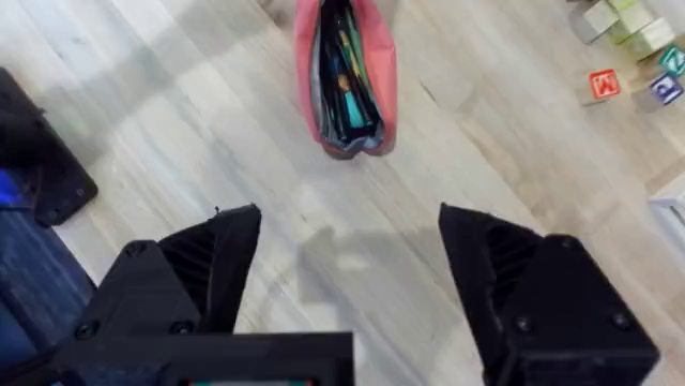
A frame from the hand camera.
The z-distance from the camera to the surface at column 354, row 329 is 0.453 meters.
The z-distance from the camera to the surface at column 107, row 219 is 0.466 meters.
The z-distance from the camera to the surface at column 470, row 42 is 0.472 meters.
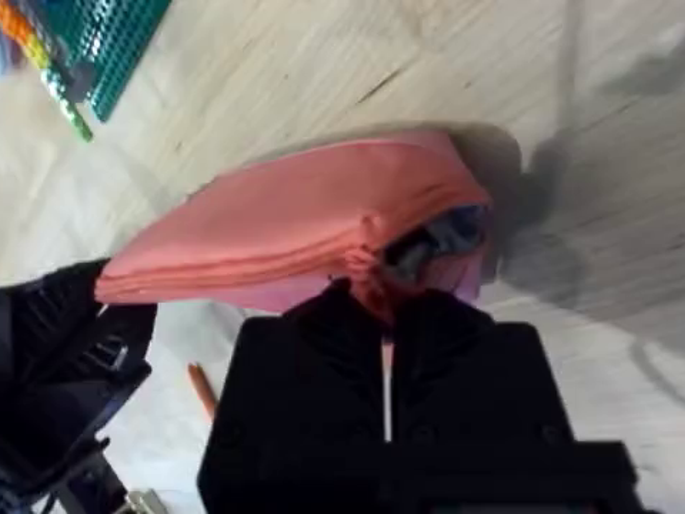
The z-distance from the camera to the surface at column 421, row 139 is 0.213 meters.
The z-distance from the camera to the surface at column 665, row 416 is 0.211 meters.
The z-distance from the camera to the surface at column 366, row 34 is 0.225 meters.
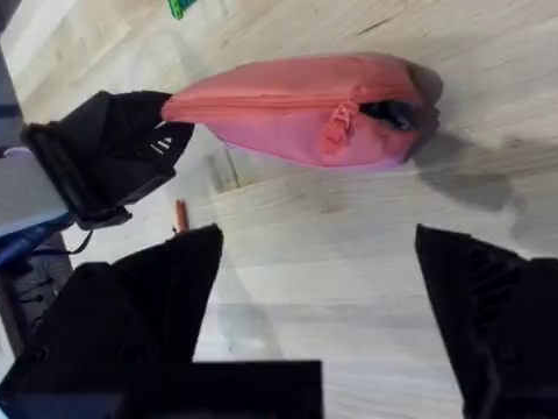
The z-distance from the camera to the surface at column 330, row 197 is 0.390 meters.
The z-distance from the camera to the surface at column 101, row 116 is 0.375 meters.
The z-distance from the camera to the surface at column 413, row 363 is 0.372 meters.
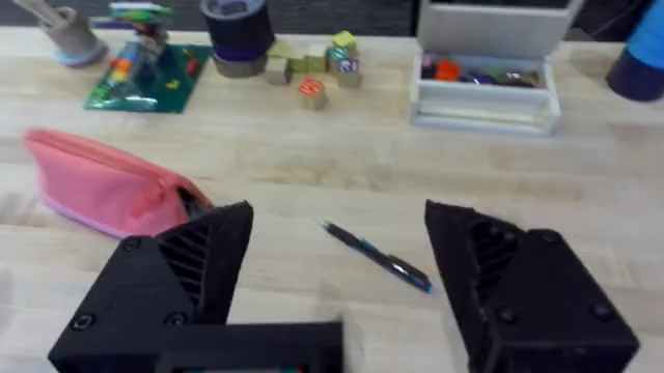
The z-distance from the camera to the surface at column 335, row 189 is 0.470 meters.
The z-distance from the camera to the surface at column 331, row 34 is 2.087 meters.
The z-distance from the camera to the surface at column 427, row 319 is 0.377 meters.
